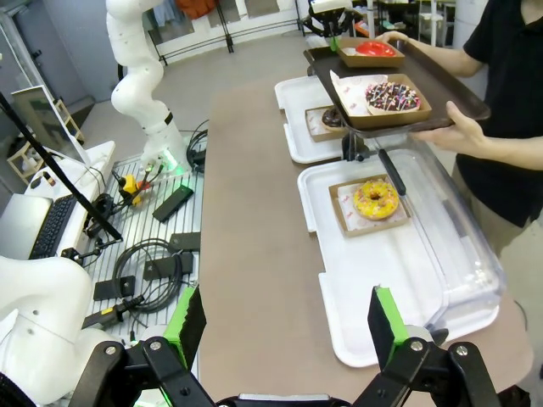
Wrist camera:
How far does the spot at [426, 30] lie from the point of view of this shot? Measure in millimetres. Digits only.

2658

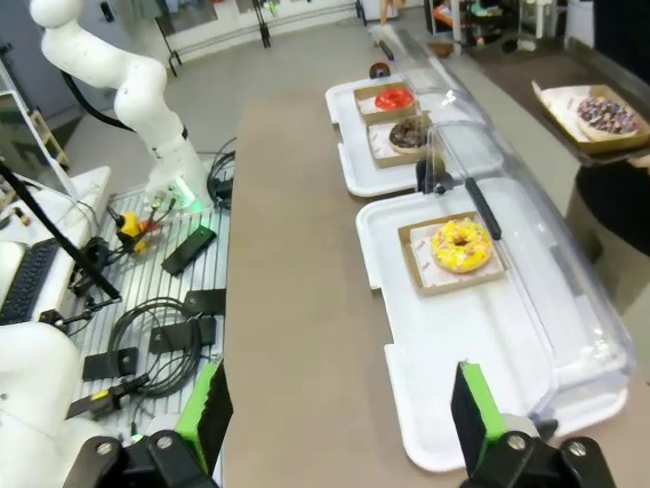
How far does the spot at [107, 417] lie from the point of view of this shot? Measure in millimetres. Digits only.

700

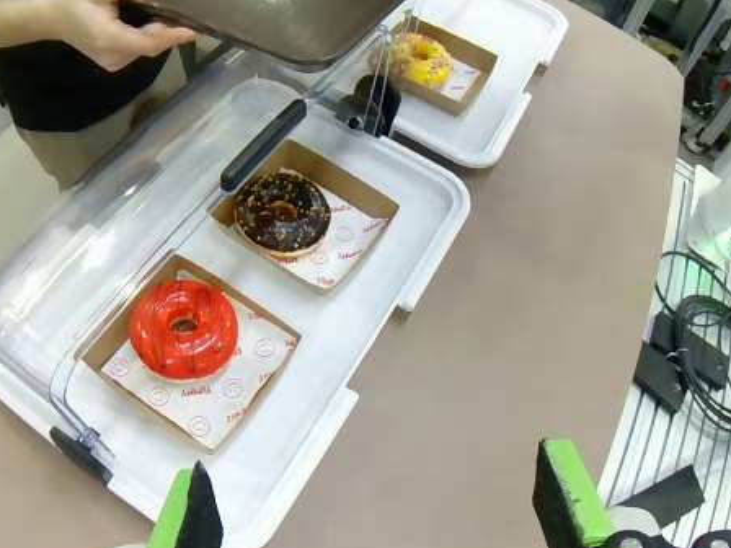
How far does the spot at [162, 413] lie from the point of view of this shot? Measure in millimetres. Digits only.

462

